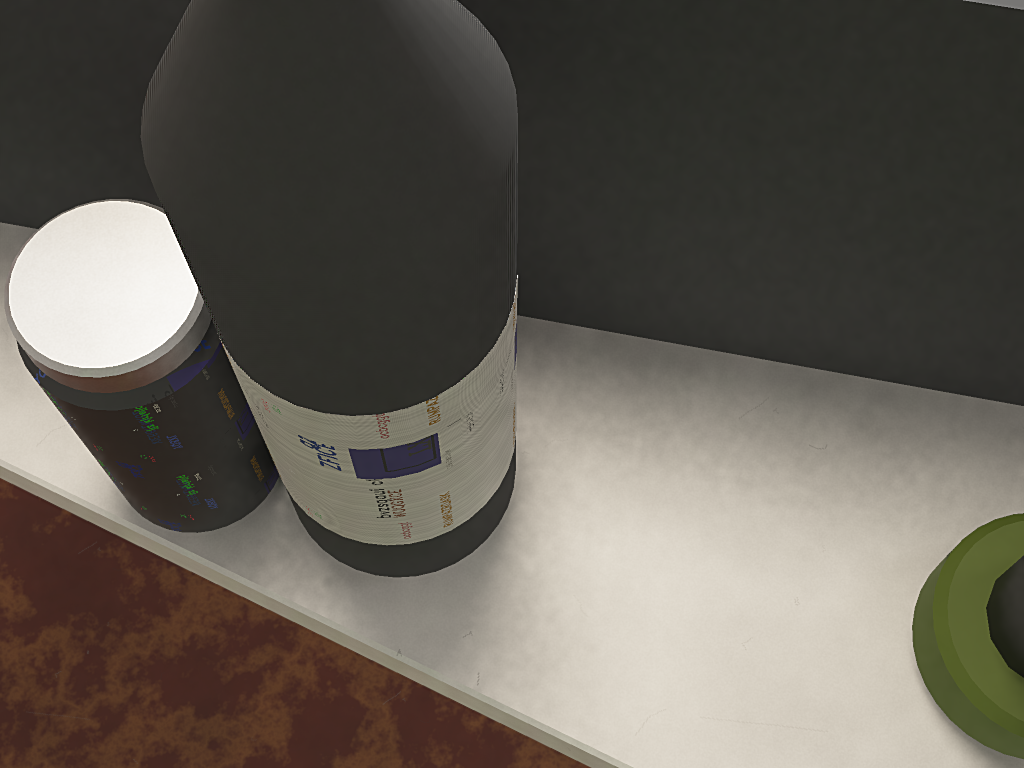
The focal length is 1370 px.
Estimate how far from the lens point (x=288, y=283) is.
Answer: about 30.6 centimeters
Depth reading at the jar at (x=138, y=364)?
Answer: about 39.5 centimeters
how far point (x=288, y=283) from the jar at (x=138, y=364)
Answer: about 10.7 centimeters
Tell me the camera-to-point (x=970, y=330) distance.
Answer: about 49.9 centimeters
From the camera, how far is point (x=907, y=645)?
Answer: about 50.4 centimeters
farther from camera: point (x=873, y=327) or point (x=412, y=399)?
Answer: point (x=873, y=327)
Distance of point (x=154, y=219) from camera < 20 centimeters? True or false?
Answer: false
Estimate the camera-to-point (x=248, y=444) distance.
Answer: about 47.9 centimeters
